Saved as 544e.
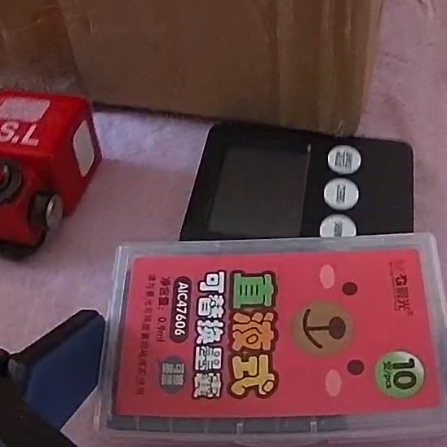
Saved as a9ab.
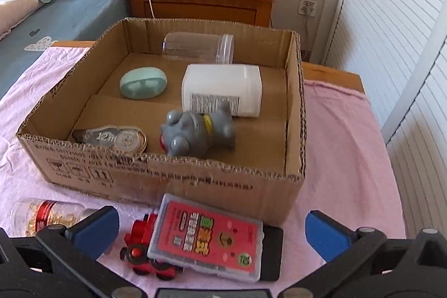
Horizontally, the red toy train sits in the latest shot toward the left.
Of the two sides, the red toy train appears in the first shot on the left.
